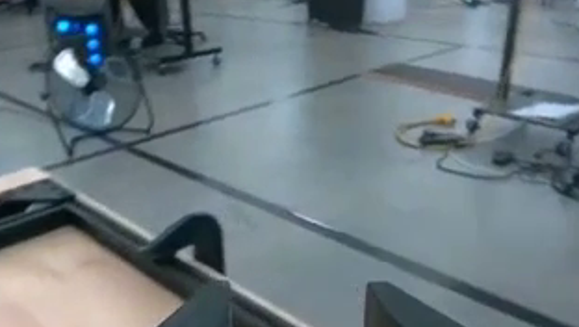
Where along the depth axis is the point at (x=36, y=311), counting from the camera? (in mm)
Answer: 441
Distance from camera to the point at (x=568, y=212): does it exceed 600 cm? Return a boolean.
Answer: false
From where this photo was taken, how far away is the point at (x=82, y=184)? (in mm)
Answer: 2705
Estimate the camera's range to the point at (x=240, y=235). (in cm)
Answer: 230.7
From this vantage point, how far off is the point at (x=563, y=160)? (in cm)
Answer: 296.4
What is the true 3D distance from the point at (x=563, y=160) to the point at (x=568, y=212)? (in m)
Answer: 0.520
